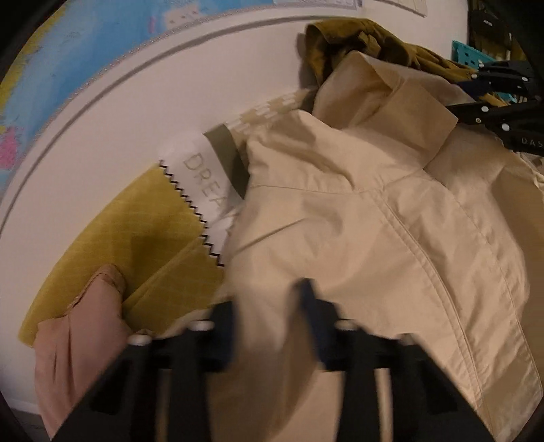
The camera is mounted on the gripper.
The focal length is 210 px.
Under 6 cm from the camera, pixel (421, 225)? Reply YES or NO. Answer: NO
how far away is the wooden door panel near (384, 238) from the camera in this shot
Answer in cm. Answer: Not visible
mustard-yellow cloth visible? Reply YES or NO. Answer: YES
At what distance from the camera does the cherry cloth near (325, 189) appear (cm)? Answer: Cherry cloth not visible
